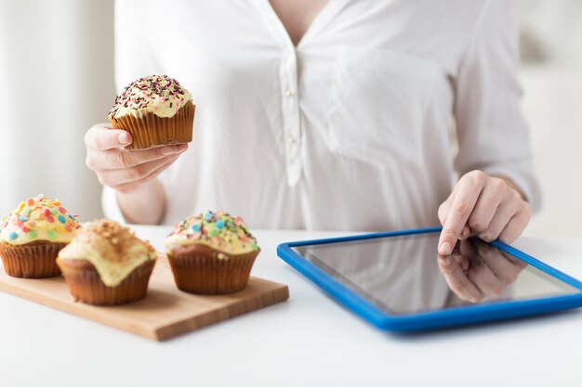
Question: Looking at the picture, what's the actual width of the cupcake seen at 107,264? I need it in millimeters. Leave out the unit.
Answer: 69

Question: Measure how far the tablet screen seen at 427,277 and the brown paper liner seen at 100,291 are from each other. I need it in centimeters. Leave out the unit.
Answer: 24.6

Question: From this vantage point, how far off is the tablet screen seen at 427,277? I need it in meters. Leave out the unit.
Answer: 0.767

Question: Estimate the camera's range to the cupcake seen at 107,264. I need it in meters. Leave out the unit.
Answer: 0.712

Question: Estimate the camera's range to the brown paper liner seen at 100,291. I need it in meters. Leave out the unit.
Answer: 0.715

